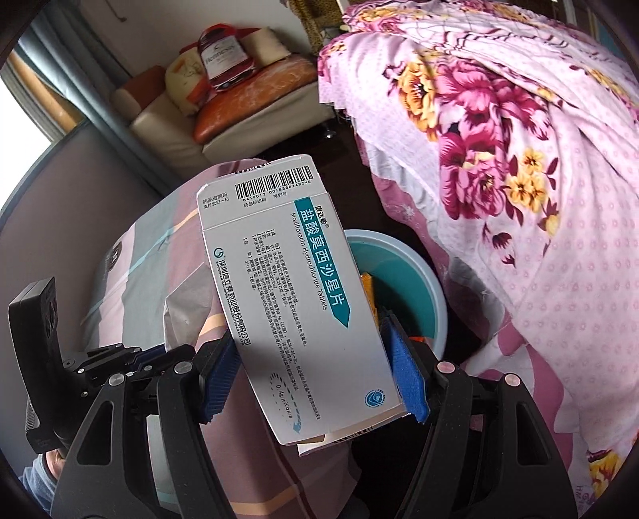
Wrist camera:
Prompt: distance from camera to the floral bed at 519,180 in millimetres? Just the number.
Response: 143

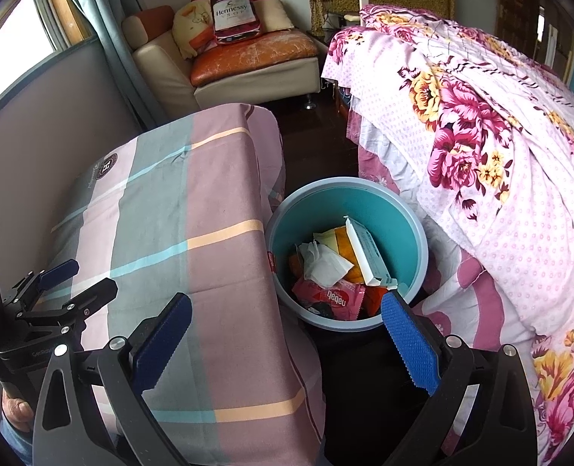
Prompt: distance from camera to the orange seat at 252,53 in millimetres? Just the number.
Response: 874

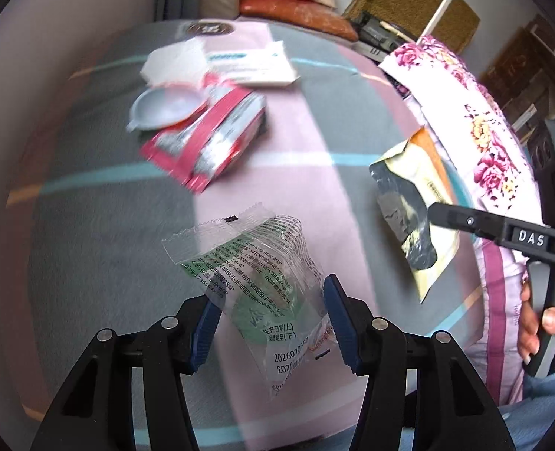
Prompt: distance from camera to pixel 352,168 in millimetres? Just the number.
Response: 223

